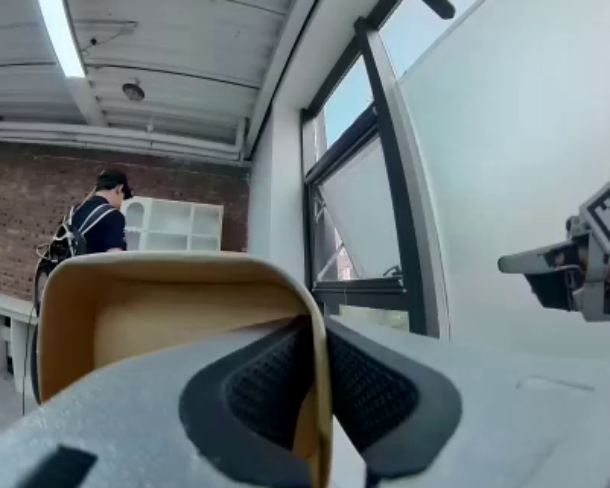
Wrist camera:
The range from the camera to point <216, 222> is 7 ft.
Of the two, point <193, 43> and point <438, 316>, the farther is point <193, 43>.
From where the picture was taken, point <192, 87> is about 6 ft away.
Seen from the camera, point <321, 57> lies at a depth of 4 ft.
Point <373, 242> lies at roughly 4 ft from the camera.
